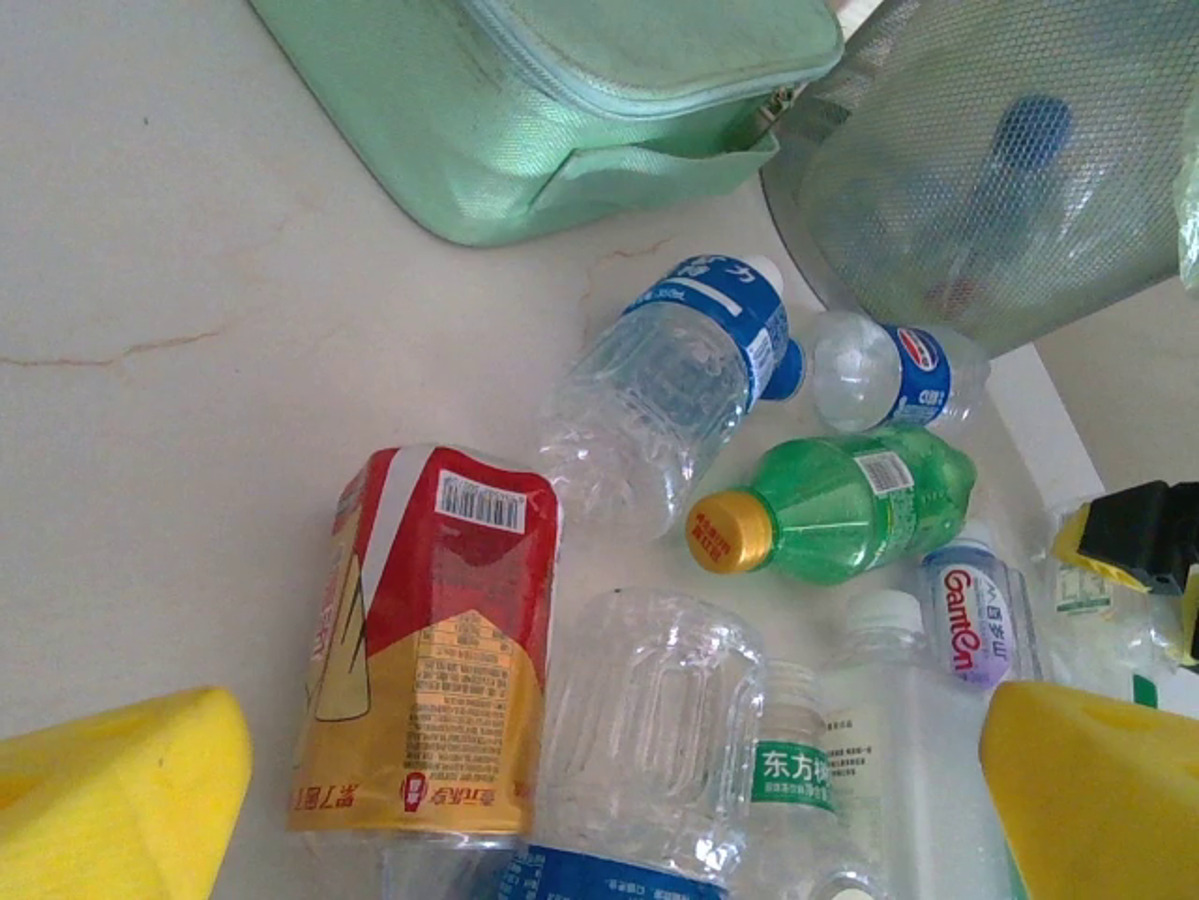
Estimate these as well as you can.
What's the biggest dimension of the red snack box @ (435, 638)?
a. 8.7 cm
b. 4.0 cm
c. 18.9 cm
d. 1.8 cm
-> a
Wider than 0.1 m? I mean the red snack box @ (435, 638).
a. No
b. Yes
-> a
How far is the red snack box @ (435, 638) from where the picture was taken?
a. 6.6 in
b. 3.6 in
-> a
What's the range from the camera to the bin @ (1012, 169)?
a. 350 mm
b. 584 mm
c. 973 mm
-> a
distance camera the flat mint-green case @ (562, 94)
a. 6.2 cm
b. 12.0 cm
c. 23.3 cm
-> c
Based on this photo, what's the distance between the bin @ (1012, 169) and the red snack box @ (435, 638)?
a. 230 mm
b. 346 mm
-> b
